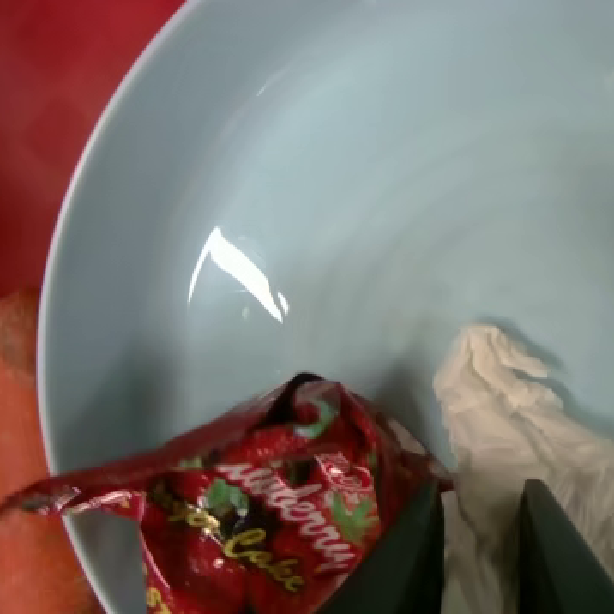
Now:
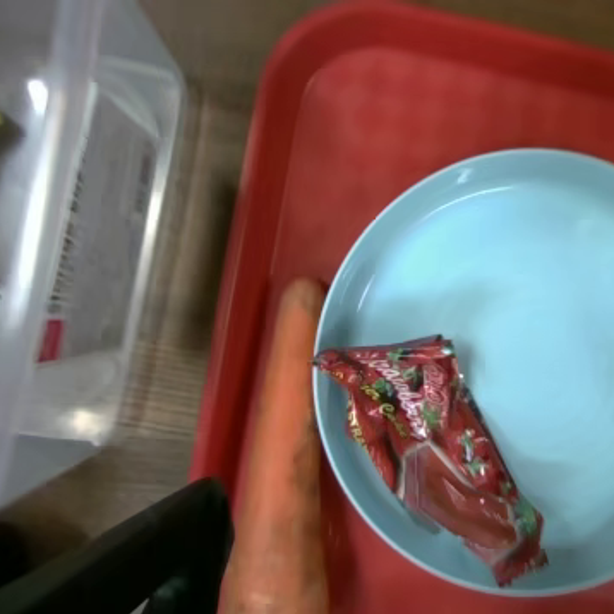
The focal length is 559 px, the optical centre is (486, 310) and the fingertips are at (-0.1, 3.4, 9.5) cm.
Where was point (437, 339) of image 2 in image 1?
[308, 389]
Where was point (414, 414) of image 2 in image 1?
[317, 523]
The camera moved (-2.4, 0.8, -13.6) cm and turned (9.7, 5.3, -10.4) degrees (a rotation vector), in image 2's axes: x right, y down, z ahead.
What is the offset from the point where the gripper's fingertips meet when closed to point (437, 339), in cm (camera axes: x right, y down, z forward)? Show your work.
Match in image 1: (308, 389)
Lens distortion: small
Without the rotation = (308, 389) rotated by (-9.7, -5.3, 10.4) degrees = (221, 452)
Shift in x = 221 - 437 = -216 px
Pixels from centre = 221 - 486 = -265 px
Depth = (focal length * move right - pixels from centre * move ahead) / shift = (559 * (-2.4) - (-265) * (-13.6)) / (-216) = (-1341.6 - 3604) / (-216) = -4945.6 / (-216) = 22.9 cm
Right of the camera = (x - centre x) * depth / focal length = (437 - 486) * 22.9 / 559 = -2.0 cm
Down from the camera = (y - centre y) * depth / focal length = (339 - 310) * 22.9 / 559 = 1.2 cm
Offset = (right, down, depth) - fingertips = (-2.0, 1.2, 22.9) - (-0.1, 3.4, 9.5) = (-1.9, -2.2, 13.4) cm
Is that point where the fingertips would close? no
